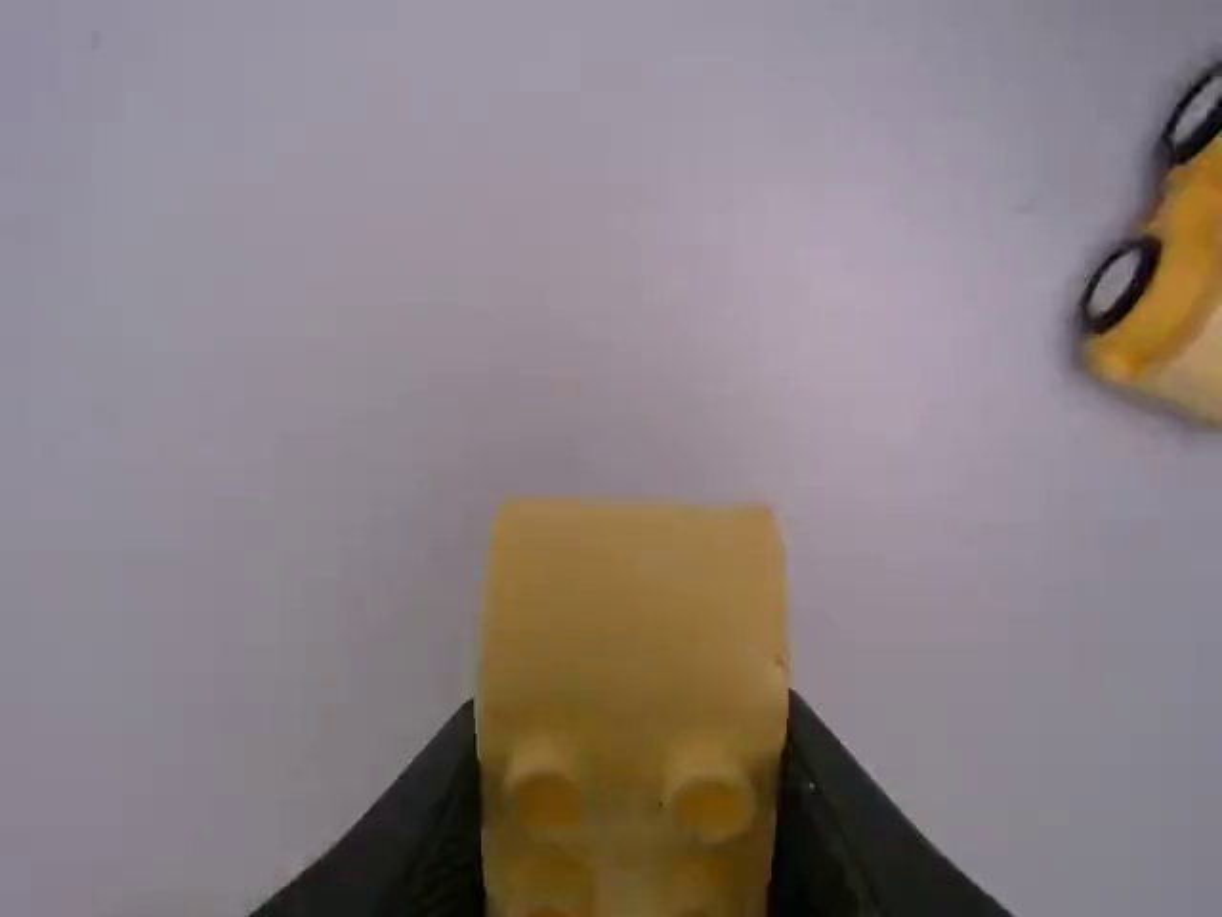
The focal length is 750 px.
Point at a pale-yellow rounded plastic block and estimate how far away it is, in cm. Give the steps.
Location: (634, 696)
Edges: (478, 708), (785, 708)
Apparent span = 785 − 478 = 307 px
Real span ≈ 3.2 cm
Depth = focal length × real span / apparent span = 750 × 3.2 / 307 = 7.8 cm
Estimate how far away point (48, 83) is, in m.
0.24
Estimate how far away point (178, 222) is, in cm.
23.8
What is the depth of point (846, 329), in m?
0.22
